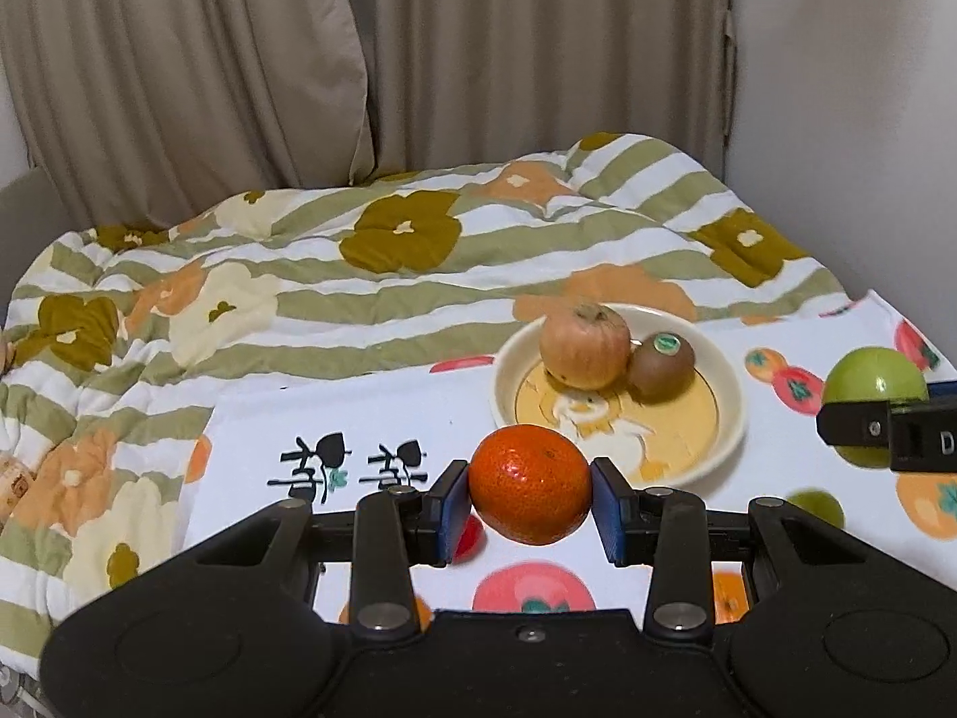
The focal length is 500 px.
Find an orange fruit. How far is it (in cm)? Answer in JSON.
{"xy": [530, 481], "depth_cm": 13.2}
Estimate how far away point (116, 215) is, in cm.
111.2
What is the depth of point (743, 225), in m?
0.939
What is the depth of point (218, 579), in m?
0.061
